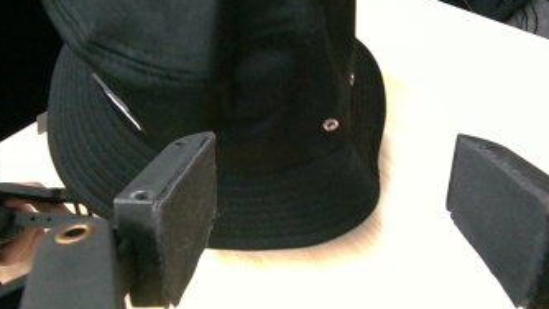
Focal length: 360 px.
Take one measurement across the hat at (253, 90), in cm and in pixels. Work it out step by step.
True size ~ 26.1 cm
Edge pixels: (51, 90), (383, 90)
Size in the image = 383 - 51 = 332 px
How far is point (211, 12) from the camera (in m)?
0.151
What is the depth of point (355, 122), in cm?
26.0
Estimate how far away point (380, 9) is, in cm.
48.8
